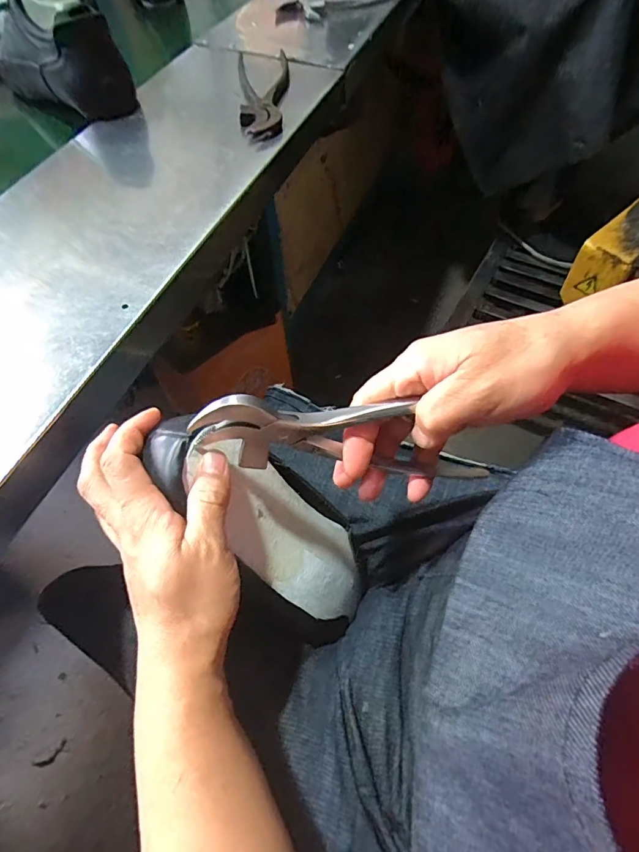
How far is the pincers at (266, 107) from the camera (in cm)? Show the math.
Edge pixels: (280, 52), (281, 132)
True size ≈ 9.6 cm
Apparent size = √((281 − 280)² + (132 − 52)²) = 80 px
Focal length ≈ 440 px
Distance = focal length × true size / apparent size = 440 × 9.6 / 80 = 52.8 cm
